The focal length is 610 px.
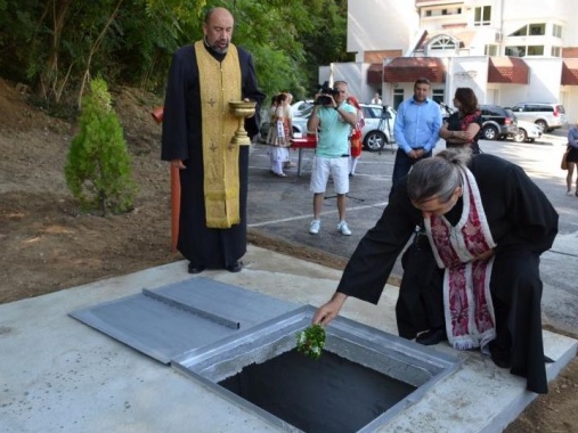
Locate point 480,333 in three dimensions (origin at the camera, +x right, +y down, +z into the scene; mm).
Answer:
(1035, 632, 3324)

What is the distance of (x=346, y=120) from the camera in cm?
670

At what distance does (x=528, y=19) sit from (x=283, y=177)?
100 feet

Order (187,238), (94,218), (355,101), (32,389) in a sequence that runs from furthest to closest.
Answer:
(355,101), (94,218), (187,238), (32,389)

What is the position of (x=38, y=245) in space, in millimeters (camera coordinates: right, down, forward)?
(-2229, 259, 5405)

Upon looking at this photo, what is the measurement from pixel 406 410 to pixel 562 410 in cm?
88

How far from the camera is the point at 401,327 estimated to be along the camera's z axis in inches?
138

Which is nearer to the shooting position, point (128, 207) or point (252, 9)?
point (128, 207)

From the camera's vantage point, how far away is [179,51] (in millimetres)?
4578

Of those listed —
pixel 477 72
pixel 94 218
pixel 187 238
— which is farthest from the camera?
pixel 477 72

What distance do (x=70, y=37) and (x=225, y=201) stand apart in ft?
28.9

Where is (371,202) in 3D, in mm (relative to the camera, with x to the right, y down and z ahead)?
(1225, -213, 9160)

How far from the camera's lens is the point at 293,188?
34.1 feet

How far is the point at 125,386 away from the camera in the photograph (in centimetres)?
289

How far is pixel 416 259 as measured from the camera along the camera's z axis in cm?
340

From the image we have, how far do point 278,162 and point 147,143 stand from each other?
106 inches

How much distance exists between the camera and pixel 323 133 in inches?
266

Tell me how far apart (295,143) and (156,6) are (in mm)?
4167

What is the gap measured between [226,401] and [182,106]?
249 centimetres

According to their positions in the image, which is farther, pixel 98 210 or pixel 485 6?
pixel 485 6

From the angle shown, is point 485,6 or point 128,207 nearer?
point 128,207

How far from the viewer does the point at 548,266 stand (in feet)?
19.3

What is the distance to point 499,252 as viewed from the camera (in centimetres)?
310
